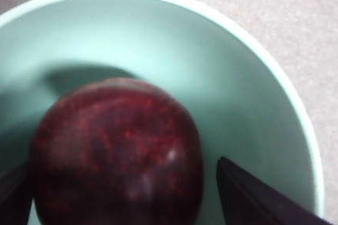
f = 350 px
When the plum located at (115, 171) and the bowl located at (105, 26) are compared by distance to the fingertips, the closer is the plum.
